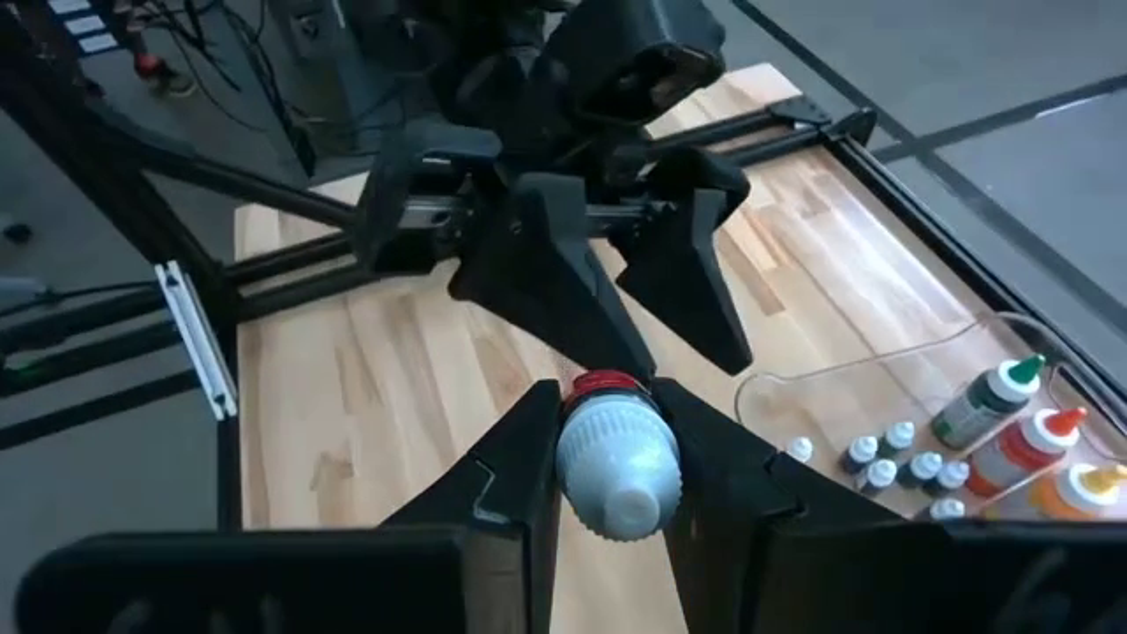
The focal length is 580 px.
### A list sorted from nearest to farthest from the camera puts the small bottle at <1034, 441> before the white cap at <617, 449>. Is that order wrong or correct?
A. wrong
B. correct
A. wrong

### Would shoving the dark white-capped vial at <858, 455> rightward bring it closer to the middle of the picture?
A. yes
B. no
B. no

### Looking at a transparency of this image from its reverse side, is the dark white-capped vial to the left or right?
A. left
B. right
A. left

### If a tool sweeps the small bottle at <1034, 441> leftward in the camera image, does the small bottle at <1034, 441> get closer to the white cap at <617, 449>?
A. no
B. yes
B. yes

